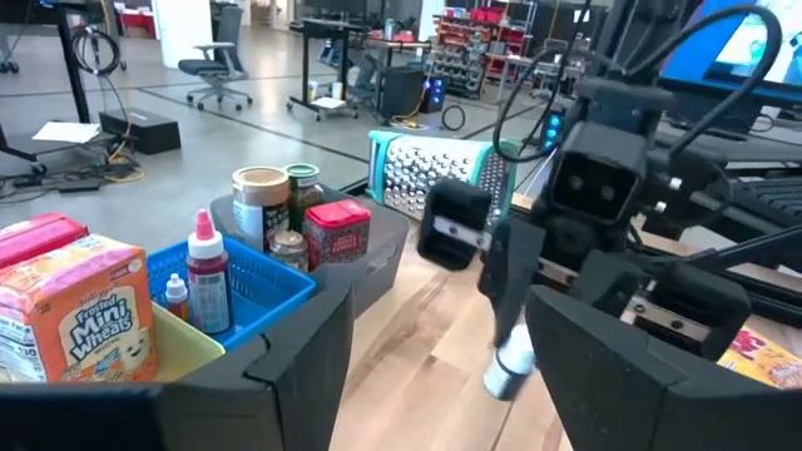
[INFO] the cereal box near (753, 357) horizontal side vs hand: right
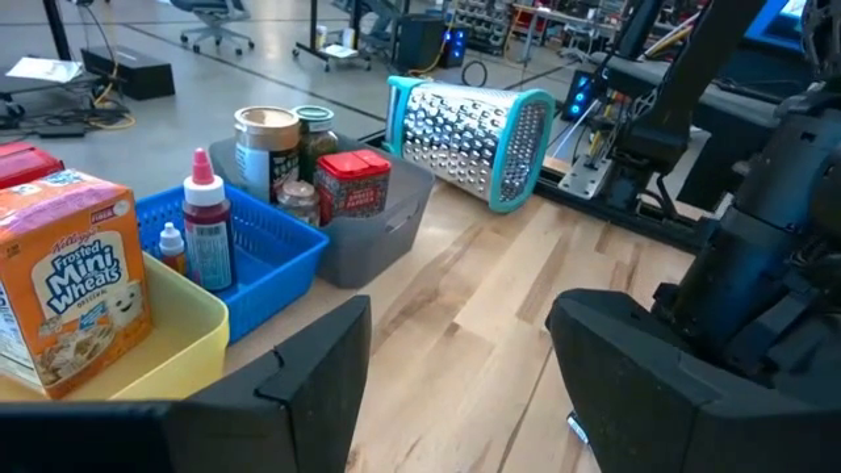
[INFO] the blue tray near (279, 243) horizontal side vs hand: left
